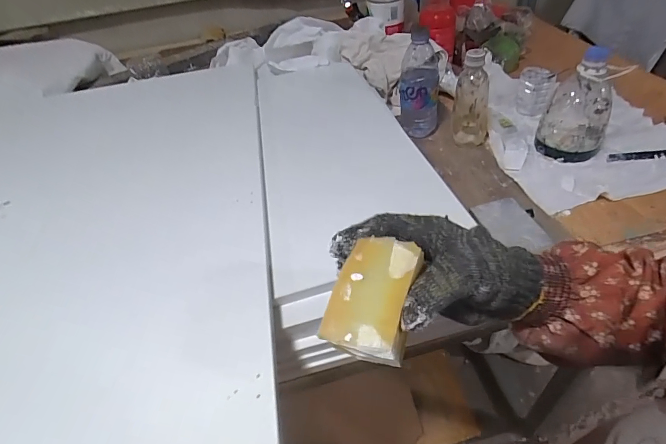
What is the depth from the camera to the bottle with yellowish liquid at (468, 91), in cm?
66.5
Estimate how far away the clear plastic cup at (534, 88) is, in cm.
74.9
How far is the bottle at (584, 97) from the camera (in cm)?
62.0
